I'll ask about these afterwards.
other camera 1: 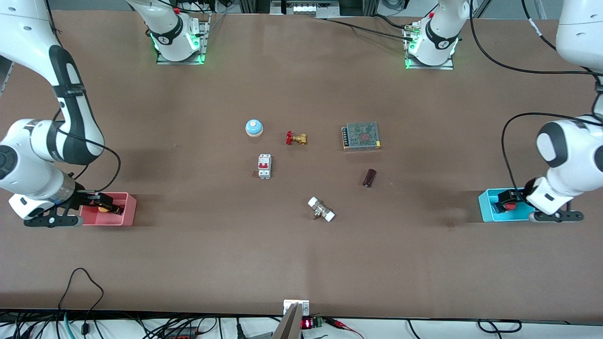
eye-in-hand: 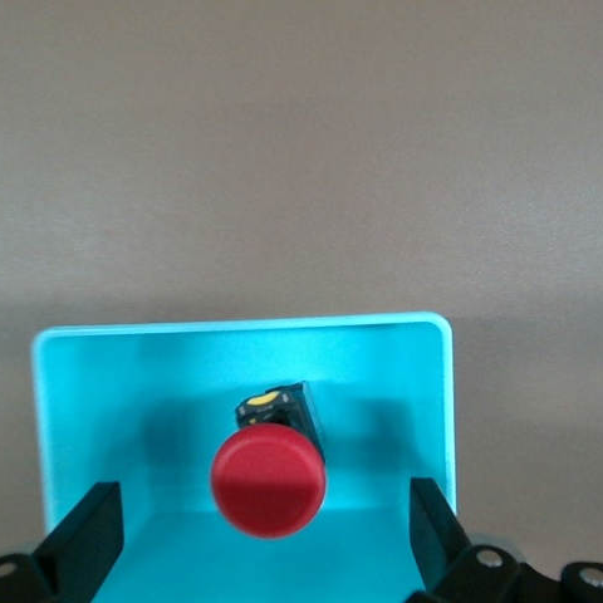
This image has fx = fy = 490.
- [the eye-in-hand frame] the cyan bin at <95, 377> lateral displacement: 7cm to the left
